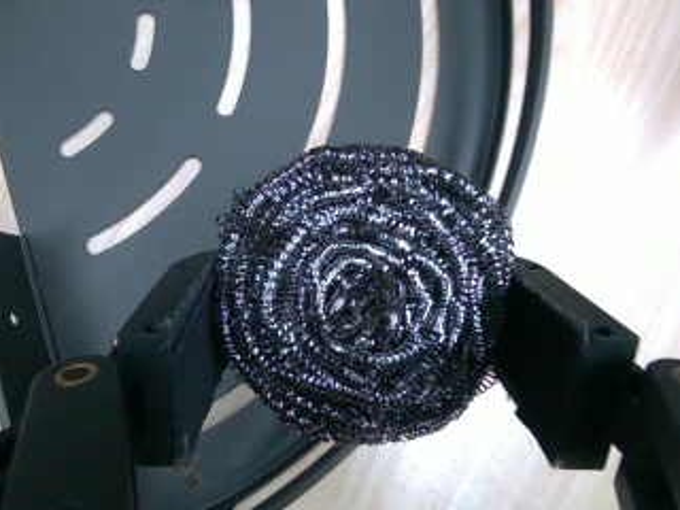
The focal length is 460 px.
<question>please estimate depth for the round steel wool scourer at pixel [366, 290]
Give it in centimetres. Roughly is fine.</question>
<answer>7 cm</answer>
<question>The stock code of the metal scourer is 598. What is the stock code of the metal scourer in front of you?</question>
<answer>It is 598.</answer>
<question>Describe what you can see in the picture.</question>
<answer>A round, shiny metal scourer sits between my two black gripper fingers, above a dark grey slotted piece on a light wood-grain surface.</answer>
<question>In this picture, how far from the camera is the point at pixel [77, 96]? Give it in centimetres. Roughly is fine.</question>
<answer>18 cm</answer>
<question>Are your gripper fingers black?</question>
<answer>Yes, my gripper fingers are black.</answer>
